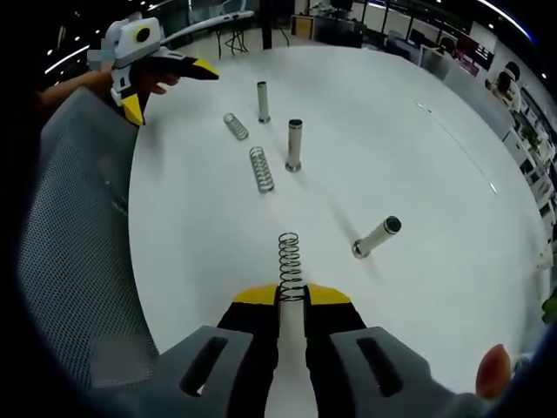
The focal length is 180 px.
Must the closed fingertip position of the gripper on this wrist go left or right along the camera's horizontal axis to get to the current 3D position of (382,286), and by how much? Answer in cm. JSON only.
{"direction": "right", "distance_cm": 7.9}

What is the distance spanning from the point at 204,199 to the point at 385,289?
0.611 feet

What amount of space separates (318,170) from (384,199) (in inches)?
2.98

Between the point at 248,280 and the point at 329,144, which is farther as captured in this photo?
the point at 329,144

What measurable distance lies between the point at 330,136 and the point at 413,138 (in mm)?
152

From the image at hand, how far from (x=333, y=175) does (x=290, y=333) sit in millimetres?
153

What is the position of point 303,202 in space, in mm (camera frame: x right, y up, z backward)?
(17, 4, -170)

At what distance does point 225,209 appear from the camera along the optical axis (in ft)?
0.55

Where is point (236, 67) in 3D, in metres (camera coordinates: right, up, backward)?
(-0.124, 0.355, -0.360)

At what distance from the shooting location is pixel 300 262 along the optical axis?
143 mm

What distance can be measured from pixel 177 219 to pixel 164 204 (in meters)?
0.03

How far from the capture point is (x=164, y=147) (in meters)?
0.21

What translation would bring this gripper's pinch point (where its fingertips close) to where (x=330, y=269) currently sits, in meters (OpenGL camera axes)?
(0.032, 0.011, -0.015)

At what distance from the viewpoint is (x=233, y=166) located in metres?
0.19

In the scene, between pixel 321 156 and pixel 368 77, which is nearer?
pixel 321 156

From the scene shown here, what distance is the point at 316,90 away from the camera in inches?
11.17

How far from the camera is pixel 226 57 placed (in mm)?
423

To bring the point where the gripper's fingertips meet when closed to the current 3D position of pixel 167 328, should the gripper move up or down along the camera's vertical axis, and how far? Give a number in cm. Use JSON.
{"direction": "down", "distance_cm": 4.4}

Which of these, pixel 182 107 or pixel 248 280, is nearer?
pixel 248 280

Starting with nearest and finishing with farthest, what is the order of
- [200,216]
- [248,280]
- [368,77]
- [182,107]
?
[248,280] < [200,216] < [182,107] < [368,77]

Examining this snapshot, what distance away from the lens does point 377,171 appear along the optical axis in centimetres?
19.0

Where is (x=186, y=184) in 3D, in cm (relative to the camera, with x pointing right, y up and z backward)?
(-10.8, 2.5, -18.1)

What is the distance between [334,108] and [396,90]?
0.25 meters

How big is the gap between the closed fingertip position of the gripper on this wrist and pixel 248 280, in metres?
0.04

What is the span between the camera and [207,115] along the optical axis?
0.806 feet

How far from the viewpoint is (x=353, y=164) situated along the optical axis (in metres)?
0.19

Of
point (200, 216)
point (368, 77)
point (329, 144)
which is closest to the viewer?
point (200, 216)
